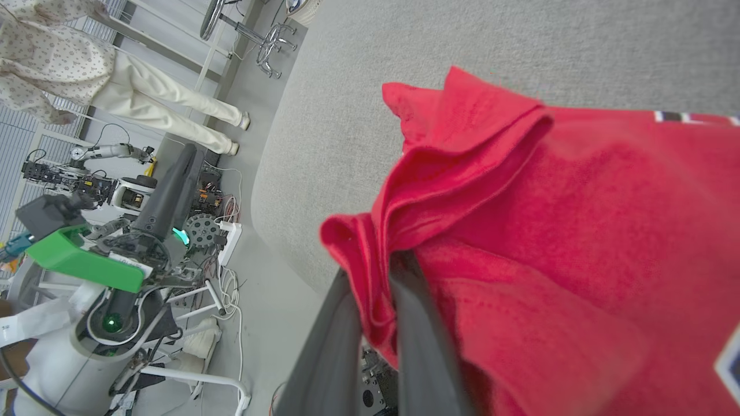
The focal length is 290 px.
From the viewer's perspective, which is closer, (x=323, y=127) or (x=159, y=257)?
(x=159, y=257)

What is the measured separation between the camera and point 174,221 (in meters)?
0.246

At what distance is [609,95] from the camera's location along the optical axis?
0.451 ft

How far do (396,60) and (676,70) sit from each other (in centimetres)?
20.1

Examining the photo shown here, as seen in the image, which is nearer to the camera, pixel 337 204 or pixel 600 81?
pixel 600 81

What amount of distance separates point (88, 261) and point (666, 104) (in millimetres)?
363

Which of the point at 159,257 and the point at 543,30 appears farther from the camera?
the point at 159,257

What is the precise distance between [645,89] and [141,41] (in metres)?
3.158

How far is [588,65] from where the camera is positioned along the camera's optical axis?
0.482 ft

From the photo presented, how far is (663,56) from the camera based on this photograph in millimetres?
124

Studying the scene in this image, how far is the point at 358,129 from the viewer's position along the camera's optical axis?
289mm

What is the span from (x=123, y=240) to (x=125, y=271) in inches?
1.20

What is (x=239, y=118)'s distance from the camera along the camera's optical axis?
2107 mm

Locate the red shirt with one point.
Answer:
(549,231)

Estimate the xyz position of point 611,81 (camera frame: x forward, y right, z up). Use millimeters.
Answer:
(138, 122, 63)

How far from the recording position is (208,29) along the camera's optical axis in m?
1.749

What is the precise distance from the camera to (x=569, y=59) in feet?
0.507

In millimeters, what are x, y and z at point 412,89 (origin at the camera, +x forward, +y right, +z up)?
(177, 27, 74)
